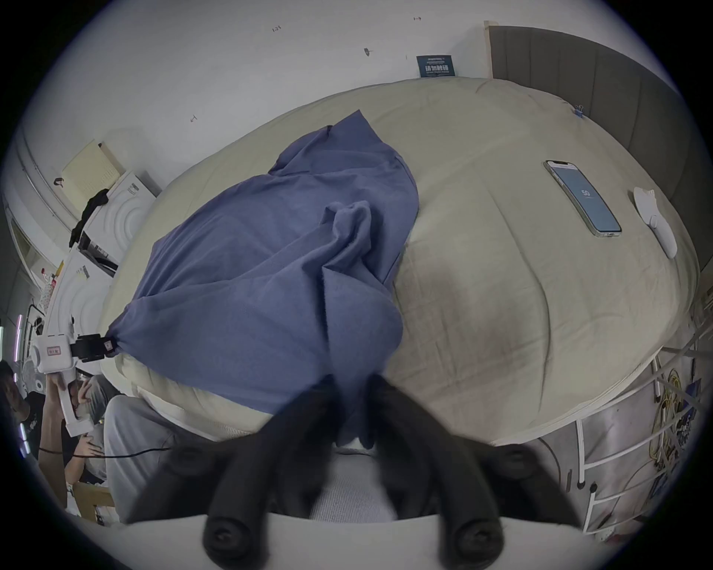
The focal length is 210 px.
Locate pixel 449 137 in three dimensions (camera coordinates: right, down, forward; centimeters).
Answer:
(14.8, -23.6, 26.0)

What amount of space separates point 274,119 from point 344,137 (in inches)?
30.83

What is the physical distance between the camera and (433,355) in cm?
14.0

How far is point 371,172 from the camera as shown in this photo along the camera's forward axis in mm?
250

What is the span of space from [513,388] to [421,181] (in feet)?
0.754

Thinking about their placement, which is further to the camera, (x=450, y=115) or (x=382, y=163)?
(x=450, y=115)

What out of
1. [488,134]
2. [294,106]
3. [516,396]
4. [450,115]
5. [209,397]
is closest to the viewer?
[516,396]

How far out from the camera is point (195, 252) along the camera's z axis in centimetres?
25.5

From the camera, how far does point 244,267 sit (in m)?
0.221

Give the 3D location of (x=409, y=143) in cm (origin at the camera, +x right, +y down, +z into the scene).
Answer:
(8.1, -22.0, 27.3)

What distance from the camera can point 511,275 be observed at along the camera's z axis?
0.148 metres

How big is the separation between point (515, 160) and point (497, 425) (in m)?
0.319

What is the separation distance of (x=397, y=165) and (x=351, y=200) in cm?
8.0

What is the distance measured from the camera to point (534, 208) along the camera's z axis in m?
0.170

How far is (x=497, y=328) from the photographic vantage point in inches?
5.33

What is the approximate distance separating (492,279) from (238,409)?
26.1 centimetres

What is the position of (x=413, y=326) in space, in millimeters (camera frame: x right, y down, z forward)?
(43, 31, 153)

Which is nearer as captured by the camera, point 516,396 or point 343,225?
point 516,396

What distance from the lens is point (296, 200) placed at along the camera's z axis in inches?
10.23

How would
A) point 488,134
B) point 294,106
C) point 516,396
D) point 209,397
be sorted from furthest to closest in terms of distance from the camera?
1. point 294,106
2. point 488,134
3. point 209,397
4. point 516,396

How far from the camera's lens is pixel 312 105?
2.151 feet

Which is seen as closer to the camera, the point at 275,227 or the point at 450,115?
the point at 275,227

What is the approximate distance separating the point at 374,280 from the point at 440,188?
0.455 feet
